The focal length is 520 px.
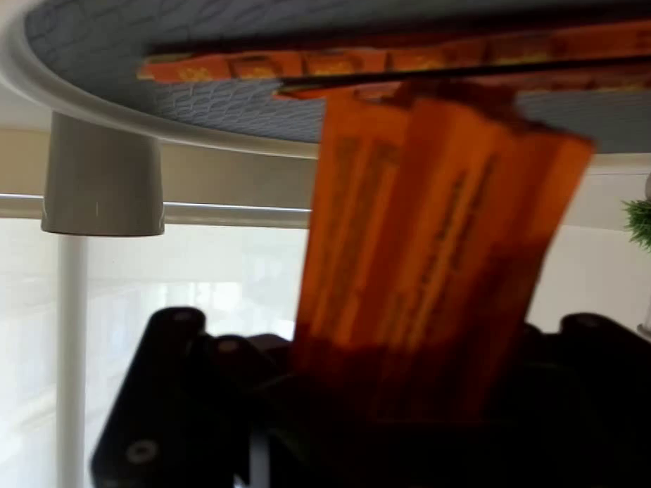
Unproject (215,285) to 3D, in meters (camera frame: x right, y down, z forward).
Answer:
(-0.227, 0.086, 1.048)

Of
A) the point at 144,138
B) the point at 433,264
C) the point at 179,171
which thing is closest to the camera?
the point at 433,264

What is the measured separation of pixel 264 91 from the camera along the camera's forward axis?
24.2 cm

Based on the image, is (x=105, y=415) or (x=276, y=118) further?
(x=105, y=415)

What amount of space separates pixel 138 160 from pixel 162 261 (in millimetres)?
669

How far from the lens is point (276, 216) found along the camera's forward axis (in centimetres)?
106.9

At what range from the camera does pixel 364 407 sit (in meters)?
0.097

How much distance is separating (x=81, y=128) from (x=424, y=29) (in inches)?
10.60

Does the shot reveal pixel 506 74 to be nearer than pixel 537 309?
Yes

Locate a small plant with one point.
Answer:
(650, 225)

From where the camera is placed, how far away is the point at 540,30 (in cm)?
13.5

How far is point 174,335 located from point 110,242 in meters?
0.903

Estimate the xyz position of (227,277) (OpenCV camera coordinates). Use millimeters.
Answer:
(-203, 69, 1057)

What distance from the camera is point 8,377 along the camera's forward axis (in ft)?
2.953

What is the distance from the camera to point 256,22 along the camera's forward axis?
0.477ft

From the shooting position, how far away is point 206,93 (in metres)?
0.251

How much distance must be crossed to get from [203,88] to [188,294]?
2.743 ft

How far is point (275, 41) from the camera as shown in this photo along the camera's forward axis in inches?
6.39
